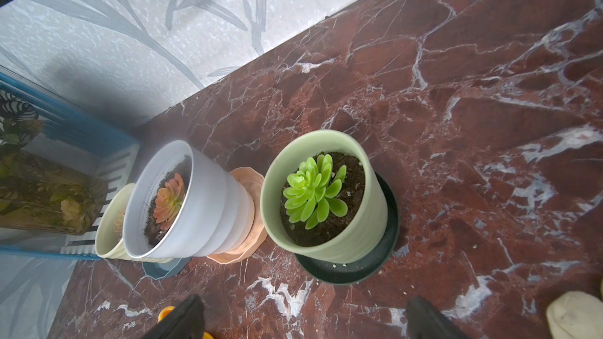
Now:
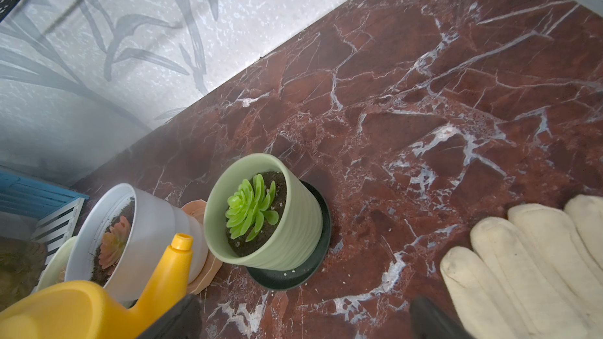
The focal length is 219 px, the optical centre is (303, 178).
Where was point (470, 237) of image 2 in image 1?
[602, 284]
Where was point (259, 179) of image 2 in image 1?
[328, 161]
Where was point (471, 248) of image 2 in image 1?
[602, 299]
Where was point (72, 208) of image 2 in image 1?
[129, 152]
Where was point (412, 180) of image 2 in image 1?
[516, 192]
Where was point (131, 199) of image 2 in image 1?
[186, 157]
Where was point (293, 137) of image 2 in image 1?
[359, 114]
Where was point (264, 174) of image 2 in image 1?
[330, 154]
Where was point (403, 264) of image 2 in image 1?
[488, 292]
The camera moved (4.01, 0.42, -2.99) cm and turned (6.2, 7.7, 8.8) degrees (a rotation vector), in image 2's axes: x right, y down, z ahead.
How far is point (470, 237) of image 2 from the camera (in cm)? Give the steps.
Same point in image 1: (602, 284)
Lens distortion: small, but non-square pixels can throw off triangulation
Estimated depth ~ 19.7 cm
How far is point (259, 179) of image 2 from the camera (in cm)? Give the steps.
Same point in image 1: (328, 161)
Lens distortion: small
With the camera's turn undone = (328, 161) rotated by (-6.2, -7.7, -8.8) degrees = (297, 183)
Shift in x = 297 - 259 = 38 px
Pixels from centre = 297 - 303 = -6 px
Depth = (focal length * move right - pixels from centre * move ahead) / shift = (219 * 4.01 - (-6) * (-2.99)) / 38 = (878.19 - 17.94) / 38 = 860.25 / 38 = 22.6 cm
